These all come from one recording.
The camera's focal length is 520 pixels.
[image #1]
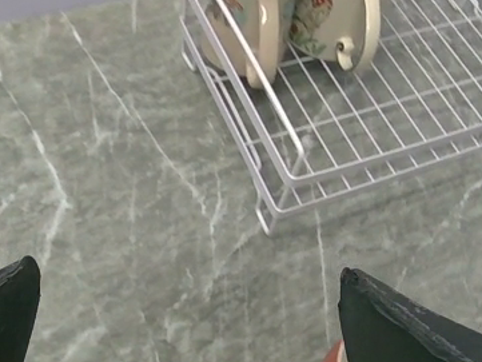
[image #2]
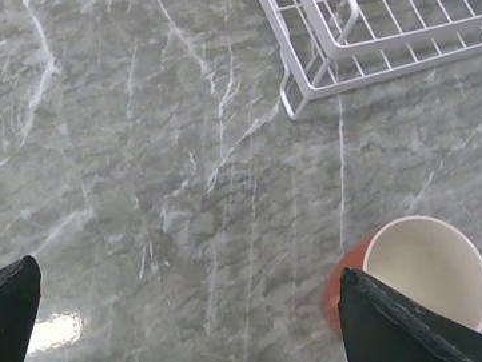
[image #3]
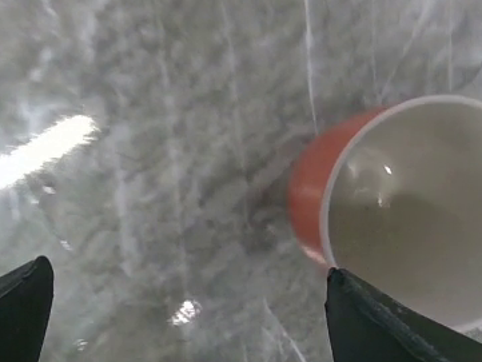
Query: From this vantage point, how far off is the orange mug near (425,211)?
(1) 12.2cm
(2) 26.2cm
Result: 2
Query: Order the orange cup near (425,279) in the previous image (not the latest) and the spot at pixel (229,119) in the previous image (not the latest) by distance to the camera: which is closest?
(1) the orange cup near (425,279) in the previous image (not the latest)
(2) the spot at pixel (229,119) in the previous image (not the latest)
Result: 1
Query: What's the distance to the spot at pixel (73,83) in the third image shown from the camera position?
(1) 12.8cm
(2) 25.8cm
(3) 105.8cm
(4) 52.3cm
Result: 2
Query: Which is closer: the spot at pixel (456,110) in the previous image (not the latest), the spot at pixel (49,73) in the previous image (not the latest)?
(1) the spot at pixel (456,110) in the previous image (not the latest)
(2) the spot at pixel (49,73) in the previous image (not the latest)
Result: 2
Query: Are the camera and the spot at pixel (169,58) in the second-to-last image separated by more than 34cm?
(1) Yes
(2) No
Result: 1
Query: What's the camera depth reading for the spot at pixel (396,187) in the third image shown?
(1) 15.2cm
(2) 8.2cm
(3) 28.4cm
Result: 3
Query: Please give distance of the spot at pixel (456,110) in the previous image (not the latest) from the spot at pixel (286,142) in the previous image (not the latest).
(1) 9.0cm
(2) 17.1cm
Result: 2
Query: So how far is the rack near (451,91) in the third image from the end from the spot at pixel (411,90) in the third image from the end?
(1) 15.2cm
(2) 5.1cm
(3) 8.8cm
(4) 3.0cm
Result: 2
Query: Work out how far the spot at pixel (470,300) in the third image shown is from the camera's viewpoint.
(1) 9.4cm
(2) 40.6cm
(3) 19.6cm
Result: 3
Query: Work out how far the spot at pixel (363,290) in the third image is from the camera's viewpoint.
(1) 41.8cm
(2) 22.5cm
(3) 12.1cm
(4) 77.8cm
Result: 3
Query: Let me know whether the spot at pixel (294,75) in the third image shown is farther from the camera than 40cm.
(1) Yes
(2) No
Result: 2
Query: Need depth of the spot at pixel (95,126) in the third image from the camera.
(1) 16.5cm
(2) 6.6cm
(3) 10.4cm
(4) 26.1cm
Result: 4
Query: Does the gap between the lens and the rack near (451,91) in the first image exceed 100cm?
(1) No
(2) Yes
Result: 1
